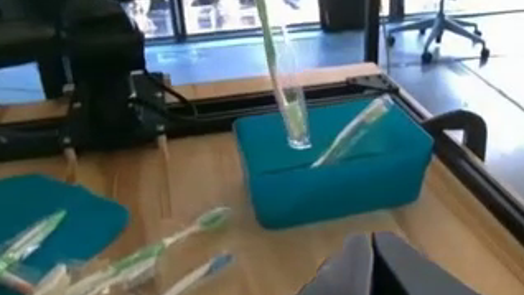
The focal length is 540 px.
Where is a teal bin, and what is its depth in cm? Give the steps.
Location: (373, 182)
Edge pixels: (244, 176), (432, 142)
Size in pixels = sqrt((432 - 244)**2 + (176 - 142)**2) = 191 px
Actual size ~ 18.7 cm
Distance = focal length * actual size / size in pixels = 540 * 18.7 / 191 = 52.9 cm
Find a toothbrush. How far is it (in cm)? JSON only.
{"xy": [205, 272], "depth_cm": 44.8}
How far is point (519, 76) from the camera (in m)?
3.213
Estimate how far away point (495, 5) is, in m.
4.275
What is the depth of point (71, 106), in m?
0.702
